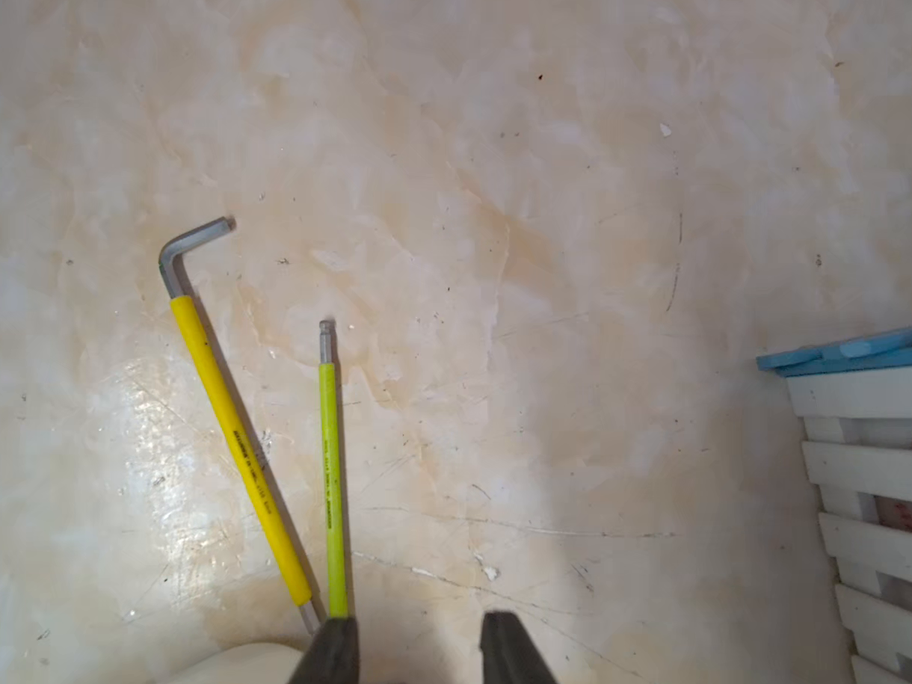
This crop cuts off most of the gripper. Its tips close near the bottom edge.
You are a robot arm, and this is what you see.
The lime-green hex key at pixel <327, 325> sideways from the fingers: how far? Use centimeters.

4.2cm left.

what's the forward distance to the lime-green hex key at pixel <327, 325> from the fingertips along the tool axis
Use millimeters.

158mm.

